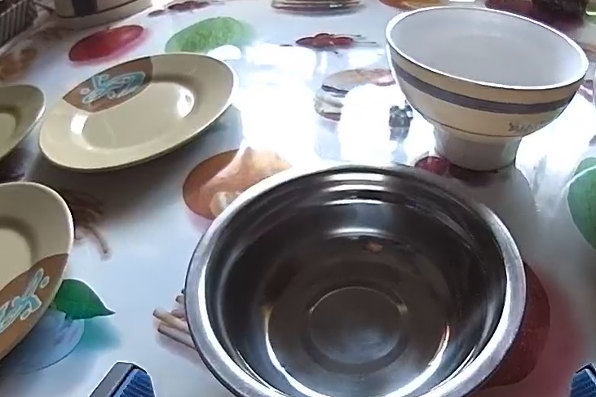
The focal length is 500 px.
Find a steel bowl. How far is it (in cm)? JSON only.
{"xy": [355, 294], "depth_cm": 22.5}
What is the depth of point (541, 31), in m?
0.282
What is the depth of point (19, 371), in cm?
19.3
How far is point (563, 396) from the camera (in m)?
0.186
